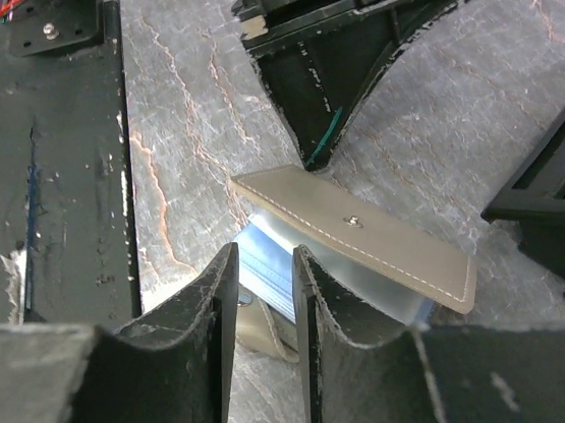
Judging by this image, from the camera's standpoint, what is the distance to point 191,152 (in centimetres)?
25.2

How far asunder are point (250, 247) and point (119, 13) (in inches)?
9.50

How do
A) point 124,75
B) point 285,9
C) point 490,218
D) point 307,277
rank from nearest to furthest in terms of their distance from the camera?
1. point 307,277
2. point 285,9
3. point 490,218
4. point 124,75

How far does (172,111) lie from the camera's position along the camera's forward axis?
0.267m

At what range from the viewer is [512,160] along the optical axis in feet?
0.759

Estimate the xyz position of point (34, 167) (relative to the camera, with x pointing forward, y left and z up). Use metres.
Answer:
(0.253, 0.162, 0.029)

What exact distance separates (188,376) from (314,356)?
0.036 metres

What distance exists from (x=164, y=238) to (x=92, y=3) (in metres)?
0.213

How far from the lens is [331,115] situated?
0.201 metres

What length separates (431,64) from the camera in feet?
0.870

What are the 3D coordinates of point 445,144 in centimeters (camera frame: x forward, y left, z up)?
(23.9, -9.7, 4.0)

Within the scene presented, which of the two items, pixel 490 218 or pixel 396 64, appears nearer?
pixel 490 218

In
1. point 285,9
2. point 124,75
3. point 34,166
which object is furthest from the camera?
point 124,75

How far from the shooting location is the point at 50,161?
0.836 feet

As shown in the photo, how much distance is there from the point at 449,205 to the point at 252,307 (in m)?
0.122

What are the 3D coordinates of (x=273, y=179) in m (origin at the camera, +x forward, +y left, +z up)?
(0.194, 0.005, 0.016)

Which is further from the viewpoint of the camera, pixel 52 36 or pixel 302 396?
pixel 52 36

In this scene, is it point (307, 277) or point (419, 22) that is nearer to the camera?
point (307, 277)

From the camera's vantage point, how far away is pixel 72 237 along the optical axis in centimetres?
23.2

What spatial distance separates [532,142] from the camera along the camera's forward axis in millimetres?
235

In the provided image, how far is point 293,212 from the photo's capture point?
0.529 feet

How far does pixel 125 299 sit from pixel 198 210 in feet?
0.207

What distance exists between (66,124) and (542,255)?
0.972 feet
